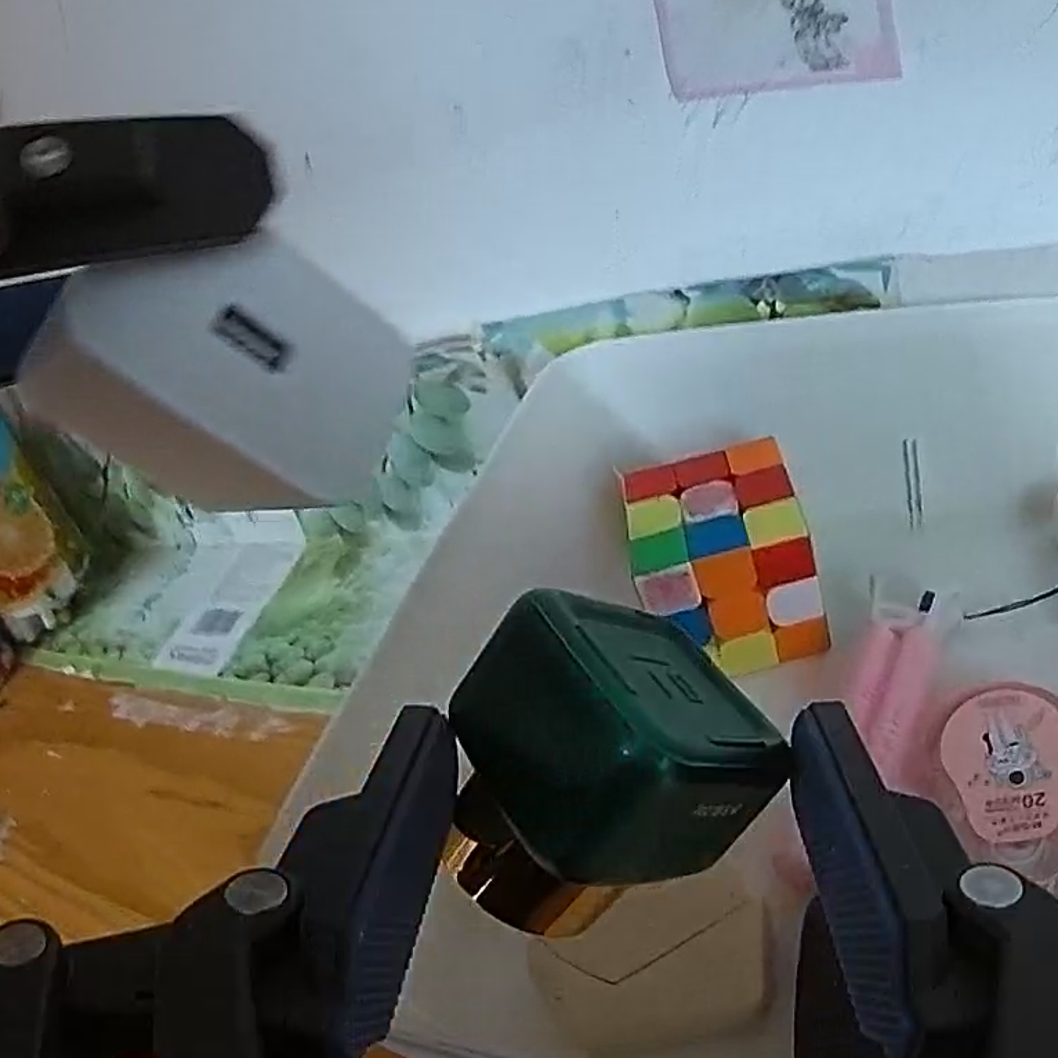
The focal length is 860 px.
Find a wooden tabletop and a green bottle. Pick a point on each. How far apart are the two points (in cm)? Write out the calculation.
Wooden tabletop: pixel (58, 801), depth ≈ 32.3 cm
Green bottle: pixel (613, 771), depth ≈ 9.9 cm
Gap across the image ≈ 29.1 cm
Depth gap = 32.3 − 9.9 = 22.4 cm
Straight-line distance = √(gap across the image² + depth gap²) = √(29.1² + 22.4²) = 36.7 cm
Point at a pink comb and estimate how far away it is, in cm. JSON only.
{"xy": [898, 676], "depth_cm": 23.9}
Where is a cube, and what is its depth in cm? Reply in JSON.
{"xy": [723, 551], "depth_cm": 25.1}
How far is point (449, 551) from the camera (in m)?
0.240
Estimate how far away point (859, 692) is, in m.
0.236
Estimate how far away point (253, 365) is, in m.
0.106
